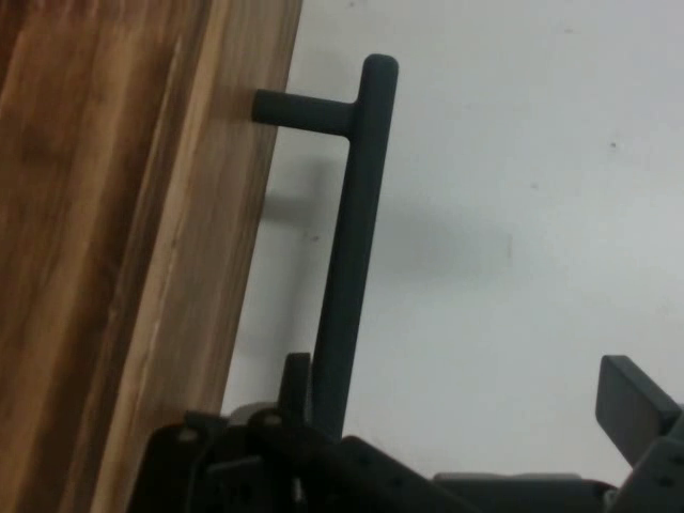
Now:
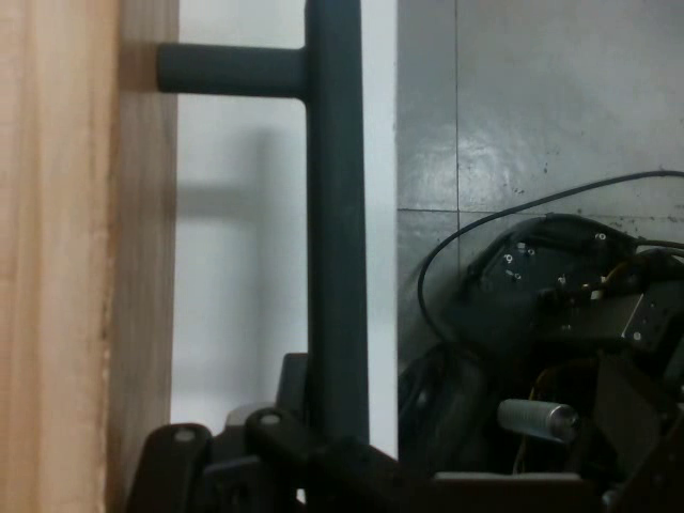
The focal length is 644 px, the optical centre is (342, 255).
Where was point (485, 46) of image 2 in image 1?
out of view
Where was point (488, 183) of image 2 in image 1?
out of view
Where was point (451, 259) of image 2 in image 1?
out of view
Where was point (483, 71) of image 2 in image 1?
out of view
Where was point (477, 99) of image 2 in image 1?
out of view
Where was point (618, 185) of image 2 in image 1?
out of view
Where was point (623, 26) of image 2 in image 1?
out of view
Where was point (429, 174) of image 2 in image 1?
out of view
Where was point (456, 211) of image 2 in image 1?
out of view
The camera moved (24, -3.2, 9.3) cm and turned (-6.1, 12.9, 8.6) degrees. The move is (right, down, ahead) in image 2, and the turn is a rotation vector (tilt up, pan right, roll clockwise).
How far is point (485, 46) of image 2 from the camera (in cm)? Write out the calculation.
Match in image 1: out of view, so can't triangulate
Estimated depth ~ 92.4 cm
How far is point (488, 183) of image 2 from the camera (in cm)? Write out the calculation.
Match in image 1: out of view, so can't triangulate
Estimated depth ~ 89.8 cm
